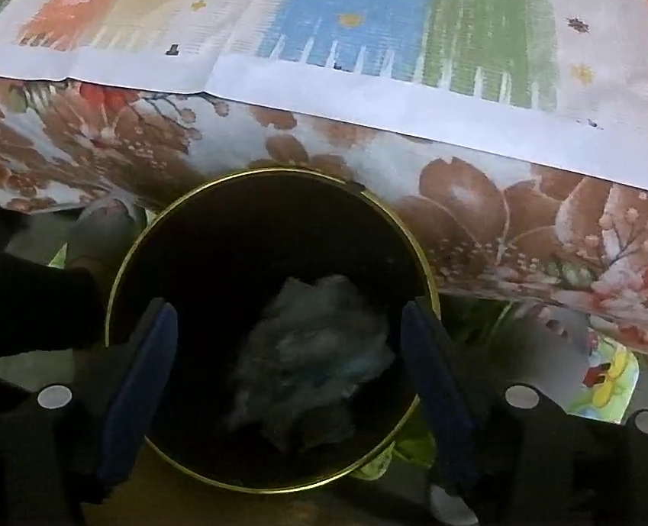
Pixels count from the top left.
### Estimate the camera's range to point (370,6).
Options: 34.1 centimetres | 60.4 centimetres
34.1 centimetres

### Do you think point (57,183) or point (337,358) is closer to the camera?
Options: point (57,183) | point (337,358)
point (337,358)

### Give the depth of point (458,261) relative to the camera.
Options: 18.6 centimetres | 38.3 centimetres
38.3 centimetres

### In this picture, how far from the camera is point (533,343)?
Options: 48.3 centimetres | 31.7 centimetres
48.3 centimetres

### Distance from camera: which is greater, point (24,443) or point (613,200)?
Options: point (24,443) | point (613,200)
point (613,200)

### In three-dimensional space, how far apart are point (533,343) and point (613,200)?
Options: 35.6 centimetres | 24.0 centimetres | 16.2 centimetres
24.0 centimetres

